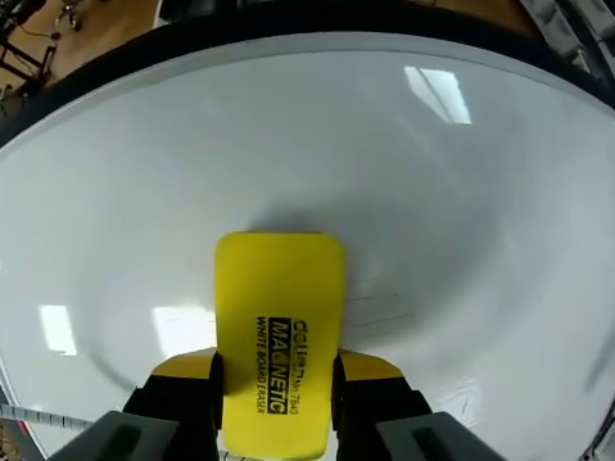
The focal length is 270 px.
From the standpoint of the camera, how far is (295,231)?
0.130 meters

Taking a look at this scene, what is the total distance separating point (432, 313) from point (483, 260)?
0.144 ft

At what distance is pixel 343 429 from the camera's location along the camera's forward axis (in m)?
0.063

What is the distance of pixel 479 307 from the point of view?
131 millimetres

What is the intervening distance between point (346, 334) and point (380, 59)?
153 mm

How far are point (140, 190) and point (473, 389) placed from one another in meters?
0.240

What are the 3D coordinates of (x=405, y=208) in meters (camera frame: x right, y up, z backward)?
(0.050, 0.011, -0.131)

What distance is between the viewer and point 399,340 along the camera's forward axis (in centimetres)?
13.0

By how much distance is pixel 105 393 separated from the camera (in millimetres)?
125

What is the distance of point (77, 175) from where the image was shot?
0.128 metres

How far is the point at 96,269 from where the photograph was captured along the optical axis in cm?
12.7

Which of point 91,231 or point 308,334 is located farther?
point 91,231

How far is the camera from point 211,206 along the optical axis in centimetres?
13.0

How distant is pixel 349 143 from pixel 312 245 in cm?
6.5

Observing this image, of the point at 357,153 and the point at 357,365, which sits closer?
the point at 357,365

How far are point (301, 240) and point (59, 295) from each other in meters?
0.177

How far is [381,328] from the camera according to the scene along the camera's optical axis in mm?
130

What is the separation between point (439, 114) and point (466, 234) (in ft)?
0.223

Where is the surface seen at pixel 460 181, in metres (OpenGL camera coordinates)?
(0.085, 0.027, -0.132)

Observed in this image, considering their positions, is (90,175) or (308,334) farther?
(90,175)

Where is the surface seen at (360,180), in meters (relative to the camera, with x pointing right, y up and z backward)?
(0.026, 0.025, -0.131)
